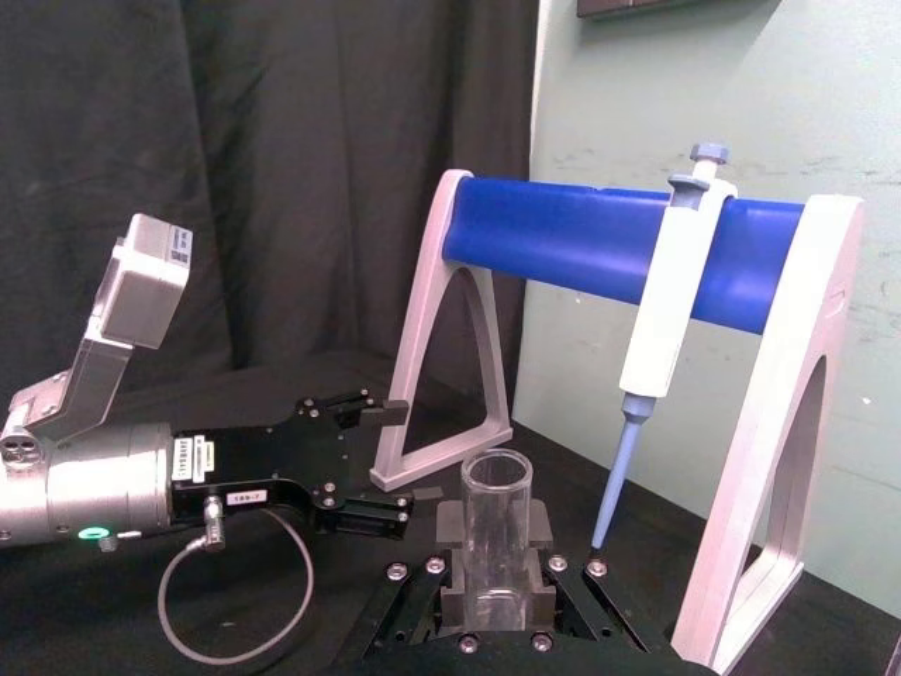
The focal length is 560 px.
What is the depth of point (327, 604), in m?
0.376
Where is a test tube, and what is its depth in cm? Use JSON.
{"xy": [499, 472], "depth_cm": 14.1}
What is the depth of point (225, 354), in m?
0.756
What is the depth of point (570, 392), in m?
0.978
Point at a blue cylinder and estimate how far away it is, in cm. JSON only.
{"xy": [577, 238], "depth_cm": 37.2}
